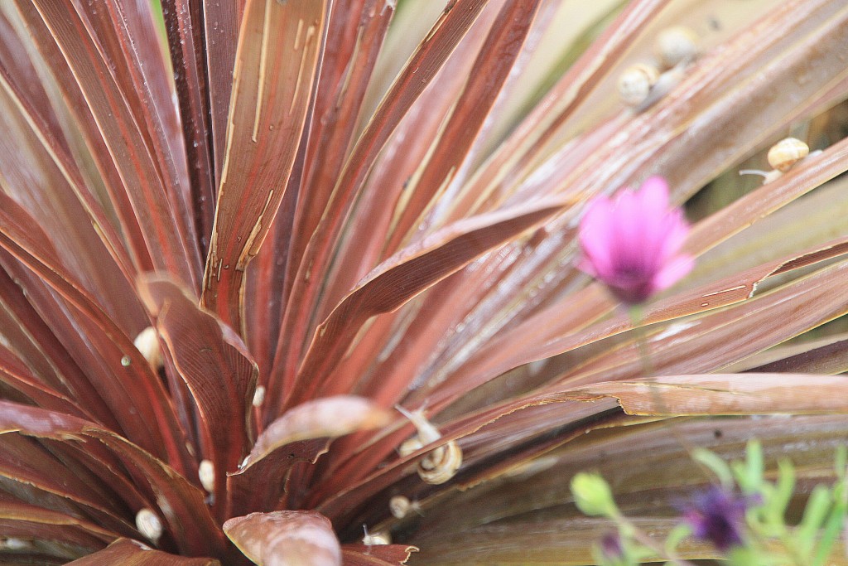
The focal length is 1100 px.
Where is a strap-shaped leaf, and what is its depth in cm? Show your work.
Position in the image: (408, 284)
Opposite edges: (271, 389), (556, 198)
Size in the image = √((556 - 271)² + (389 - 198)²) = 343 px
Physical size ≈ 13.0 cm
Depth = focal length · physical size / size in the image = 1100 · 13.0 / 343 = 41.7 cm
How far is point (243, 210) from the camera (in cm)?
45.6
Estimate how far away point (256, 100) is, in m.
0.43
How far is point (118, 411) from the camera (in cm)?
53.7
